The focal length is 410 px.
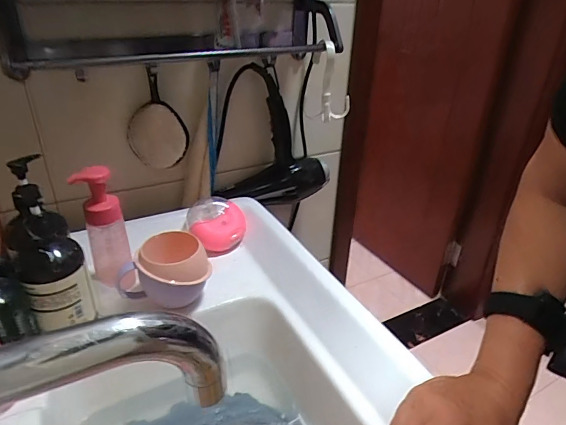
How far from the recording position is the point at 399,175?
75.15 inches

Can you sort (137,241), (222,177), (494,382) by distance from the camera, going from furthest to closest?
(222,177), (137,241), (494,382)

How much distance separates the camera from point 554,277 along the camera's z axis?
0.398 meters

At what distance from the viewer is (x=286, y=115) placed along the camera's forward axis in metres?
0.831

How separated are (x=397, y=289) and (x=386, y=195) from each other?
0.435 m

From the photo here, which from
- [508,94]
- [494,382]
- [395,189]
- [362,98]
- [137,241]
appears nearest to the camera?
[494,382]

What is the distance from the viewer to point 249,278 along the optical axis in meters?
0.640

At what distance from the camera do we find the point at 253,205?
0.777m

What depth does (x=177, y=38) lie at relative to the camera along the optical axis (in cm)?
66.9

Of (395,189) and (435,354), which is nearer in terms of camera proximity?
(435,354)

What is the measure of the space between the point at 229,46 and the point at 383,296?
1.454 metres

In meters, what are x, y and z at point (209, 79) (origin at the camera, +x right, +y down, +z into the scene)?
(-0.127, -0.231, 0.714)

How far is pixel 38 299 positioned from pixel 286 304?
1.017 feet

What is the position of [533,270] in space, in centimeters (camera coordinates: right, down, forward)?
(24.6, 5.7, 40.3)

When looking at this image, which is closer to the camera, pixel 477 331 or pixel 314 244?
pixel 314 244

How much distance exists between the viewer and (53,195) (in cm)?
69.8

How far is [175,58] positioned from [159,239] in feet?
0.842

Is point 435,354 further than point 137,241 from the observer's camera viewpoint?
Yes

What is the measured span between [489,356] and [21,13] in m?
0.700

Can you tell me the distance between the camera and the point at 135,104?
0.695 m

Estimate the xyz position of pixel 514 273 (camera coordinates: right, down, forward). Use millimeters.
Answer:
(233, 61, 414)

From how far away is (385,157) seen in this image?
182.1 centimetres

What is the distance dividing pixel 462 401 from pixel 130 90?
0.605 m
